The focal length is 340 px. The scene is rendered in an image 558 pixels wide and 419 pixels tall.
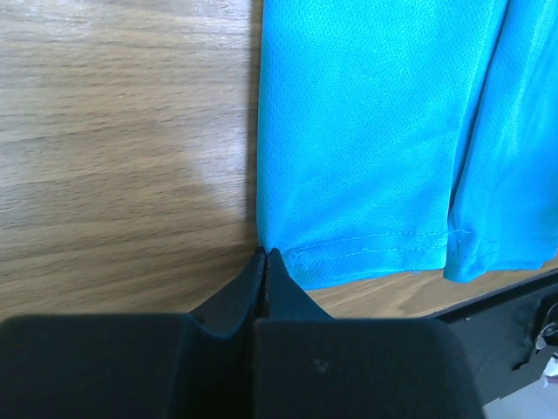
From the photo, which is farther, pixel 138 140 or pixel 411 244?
pixel 411 244

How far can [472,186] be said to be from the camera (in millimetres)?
181

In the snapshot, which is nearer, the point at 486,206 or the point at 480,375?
the point at 486,206

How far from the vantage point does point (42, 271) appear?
0.380 feet

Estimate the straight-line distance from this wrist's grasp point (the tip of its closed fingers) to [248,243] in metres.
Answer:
0.010

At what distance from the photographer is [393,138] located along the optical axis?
15.2 cm

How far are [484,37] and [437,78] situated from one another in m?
0.030

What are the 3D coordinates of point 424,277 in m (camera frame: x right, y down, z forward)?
(0.089, 0.039, 0.211)

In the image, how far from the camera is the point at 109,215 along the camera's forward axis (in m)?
0.118

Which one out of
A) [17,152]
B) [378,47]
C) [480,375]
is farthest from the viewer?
[480,375]

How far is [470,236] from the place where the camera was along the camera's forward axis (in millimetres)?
192

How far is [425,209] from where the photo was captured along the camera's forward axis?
17.4 cm

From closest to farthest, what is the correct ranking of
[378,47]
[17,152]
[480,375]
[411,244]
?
[17,152] < [378,47] < [411,244] < [480,375]

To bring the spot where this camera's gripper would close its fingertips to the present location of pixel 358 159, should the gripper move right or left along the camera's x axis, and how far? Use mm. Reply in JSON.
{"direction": "right", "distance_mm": 40}

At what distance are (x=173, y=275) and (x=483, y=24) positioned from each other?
17.2 centimetres

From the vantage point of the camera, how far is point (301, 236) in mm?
150

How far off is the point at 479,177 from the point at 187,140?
0.151 m

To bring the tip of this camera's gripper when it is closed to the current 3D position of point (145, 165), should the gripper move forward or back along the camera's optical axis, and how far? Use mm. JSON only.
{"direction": "back", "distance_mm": 32}

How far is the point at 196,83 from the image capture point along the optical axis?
115mm

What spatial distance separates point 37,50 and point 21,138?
0.084 ft

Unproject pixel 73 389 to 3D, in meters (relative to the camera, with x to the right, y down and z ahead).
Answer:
(-0.018, 0.015, 0.029)

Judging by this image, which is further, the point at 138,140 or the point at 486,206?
the point at 486,206

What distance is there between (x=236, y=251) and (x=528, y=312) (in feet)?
0.933

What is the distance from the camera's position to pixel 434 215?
17.7cm

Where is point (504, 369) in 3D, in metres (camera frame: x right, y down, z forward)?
(0.209, 0.146, 0.316)

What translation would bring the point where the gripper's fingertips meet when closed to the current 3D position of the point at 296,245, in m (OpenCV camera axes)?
(0.013, -0.005, 0.002)

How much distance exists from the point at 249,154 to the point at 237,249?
4.1cm
